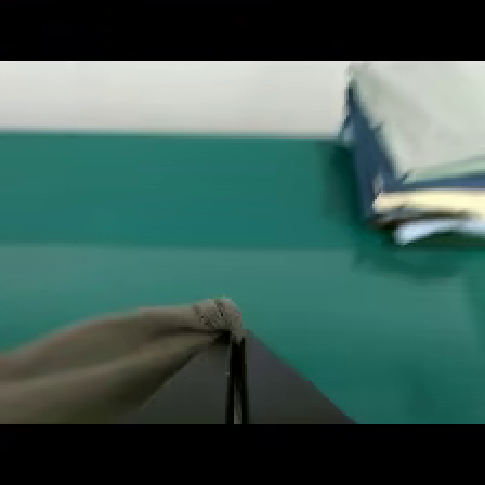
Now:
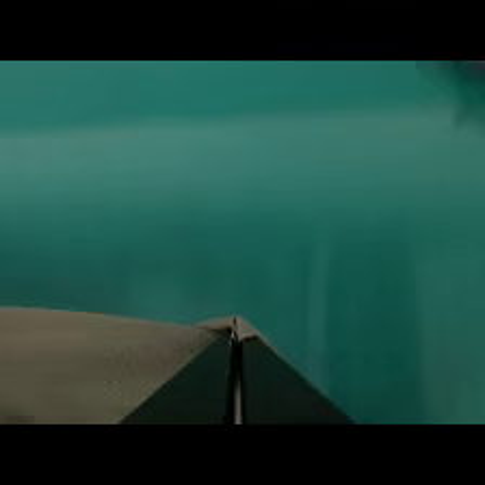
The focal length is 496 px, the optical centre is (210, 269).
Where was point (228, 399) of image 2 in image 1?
on the gripper
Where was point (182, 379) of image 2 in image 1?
on the gripper
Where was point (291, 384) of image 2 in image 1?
on the gripper
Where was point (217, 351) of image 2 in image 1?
on the gripper
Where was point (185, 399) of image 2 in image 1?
on the gripper
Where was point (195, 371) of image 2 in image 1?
on the gripper
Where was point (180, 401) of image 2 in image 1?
on the gripper
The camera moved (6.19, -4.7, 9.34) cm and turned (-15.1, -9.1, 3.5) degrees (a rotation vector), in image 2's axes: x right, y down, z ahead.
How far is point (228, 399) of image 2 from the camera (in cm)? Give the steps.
Same point in image 1: it moves with the camera, so can't triangulate
Depth by eye ≈ 11.6 cm
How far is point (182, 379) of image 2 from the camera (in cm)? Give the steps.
Same point in image 1: it moves with the camera, so can't triangulate
Depth by eye ≈ 12.5 cm
